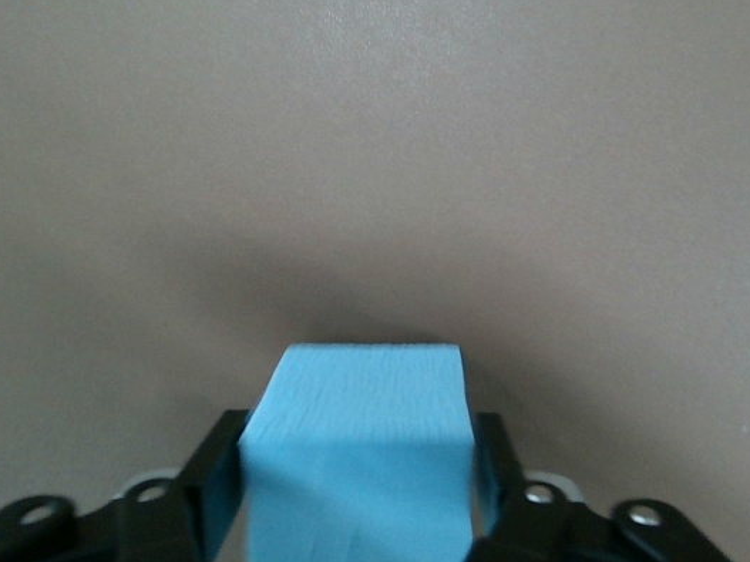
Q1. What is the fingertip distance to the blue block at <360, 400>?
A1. Roughly 0.8 inches

